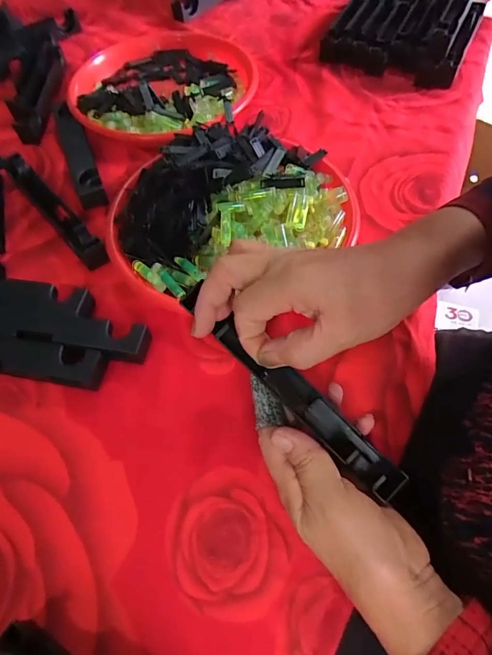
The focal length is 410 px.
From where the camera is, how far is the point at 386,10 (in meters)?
0.666

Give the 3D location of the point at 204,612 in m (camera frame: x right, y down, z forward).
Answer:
(-0.028, 0.193, 0.280)

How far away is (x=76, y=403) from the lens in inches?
14.19

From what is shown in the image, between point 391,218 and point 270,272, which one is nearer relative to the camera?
point 270,272

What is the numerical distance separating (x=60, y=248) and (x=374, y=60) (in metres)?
0.516

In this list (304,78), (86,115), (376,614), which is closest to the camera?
(376,614)

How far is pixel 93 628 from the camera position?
0.914 feet

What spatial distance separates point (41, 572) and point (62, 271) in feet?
0.898

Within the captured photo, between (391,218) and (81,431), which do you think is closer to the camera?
(81,431)

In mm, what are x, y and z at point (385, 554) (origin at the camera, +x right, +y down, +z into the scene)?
(77, 126, 228)

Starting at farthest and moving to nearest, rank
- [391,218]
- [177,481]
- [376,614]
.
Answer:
1. [391,218]
2. [177,481]
3. [376,614]

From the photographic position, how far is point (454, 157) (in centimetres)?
50.7

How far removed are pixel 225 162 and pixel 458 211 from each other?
0.810 ft

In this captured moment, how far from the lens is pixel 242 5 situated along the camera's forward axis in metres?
0.722

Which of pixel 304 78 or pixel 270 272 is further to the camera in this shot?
pixel 304 78

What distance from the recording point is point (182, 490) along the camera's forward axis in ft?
1.048

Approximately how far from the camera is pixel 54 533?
31.2 cm

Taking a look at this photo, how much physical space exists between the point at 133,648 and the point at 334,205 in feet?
1.322

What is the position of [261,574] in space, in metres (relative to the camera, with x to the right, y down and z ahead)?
(0.011, 0.173, 0.289)

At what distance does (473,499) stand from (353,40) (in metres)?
0.613

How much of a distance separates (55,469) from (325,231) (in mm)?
324

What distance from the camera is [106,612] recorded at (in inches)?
11.11

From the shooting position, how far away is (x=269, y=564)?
292 millimetres
